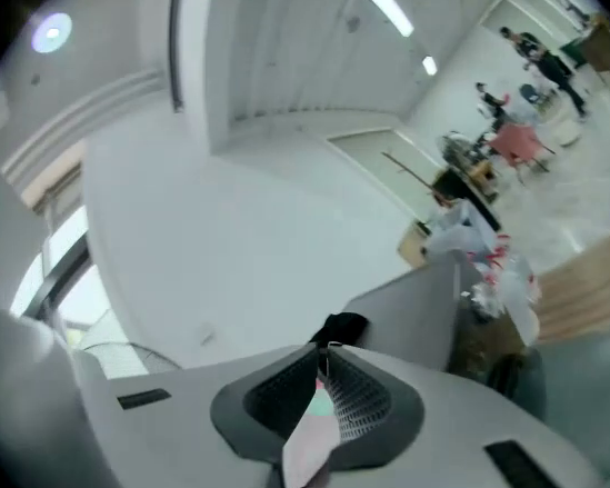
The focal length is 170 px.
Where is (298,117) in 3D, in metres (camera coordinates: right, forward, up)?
(-0.117, 1.888, 1.600)

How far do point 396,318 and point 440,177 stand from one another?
2.270 m

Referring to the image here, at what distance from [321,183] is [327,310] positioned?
1.041m

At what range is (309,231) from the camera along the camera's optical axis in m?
1.128

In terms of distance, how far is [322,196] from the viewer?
1.342 metres

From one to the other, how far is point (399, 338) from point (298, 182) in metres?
1.317

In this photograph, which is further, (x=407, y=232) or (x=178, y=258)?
(x=407, y=232)

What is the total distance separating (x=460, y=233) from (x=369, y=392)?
145.3 centimetres

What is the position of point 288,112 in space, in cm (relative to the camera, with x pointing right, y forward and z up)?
(-23.7, 182.0, 161.2)

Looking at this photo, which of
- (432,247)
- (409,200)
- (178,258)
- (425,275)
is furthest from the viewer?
(409,200)

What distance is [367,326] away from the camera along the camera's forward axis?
0.370 meters

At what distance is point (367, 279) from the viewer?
1.051 meters

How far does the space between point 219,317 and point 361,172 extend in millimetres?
1807

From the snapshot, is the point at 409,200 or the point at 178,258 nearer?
the point at 178,258

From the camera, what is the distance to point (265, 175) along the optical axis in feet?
4.261

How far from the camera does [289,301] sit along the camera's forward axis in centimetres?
86.9

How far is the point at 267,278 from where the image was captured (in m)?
0.903

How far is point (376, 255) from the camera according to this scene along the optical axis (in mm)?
1180

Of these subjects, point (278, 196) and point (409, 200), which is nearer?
point (278, 196)

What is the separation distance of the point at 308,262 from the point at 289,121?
1.755 m

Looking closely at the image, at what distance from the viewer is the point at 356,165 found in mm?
1705

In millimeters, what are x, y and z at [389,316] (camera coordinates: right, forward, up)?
(182, 318, -157)

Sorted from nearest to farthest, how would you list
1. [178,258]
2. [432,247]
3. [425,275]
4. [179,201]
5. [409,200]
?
[425,275], [178,258], [179,201], [432,247], [409,200]
